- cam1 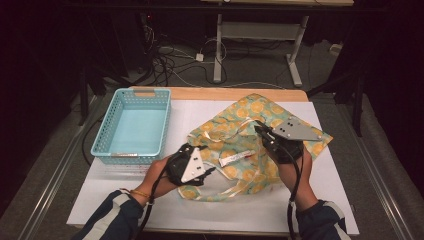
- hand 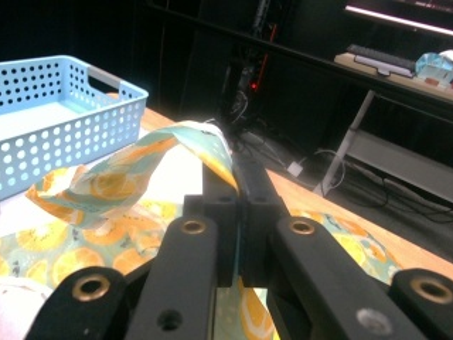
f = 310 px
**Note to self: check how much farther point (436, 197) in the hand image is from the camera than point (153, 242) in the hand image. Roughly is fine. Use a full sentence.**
Taking point (153, 242) in the hand image as the reference, point (436, 197) in the hand image is farther away by 143 cm.

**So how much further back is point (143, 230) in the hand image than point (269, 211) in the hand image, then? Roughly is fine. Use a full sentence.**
The extra depth of point (143, 230) in the hand image over point (269, 211) in the hand image is 25 cm.

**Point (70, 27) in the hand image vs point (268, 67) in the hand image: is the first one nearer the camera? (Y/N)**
Y

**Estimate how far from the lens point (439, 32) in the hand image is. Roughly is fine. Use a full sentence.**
The z-distance from the camera to point (439, 32) in the hand image is 125 cm.

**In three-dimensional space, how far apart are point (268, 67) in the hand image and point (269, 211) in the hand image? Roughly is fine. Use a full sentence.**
The distance of point (268, 67) in the hand image from point (269, 211) in the hand image is about 203 cm.

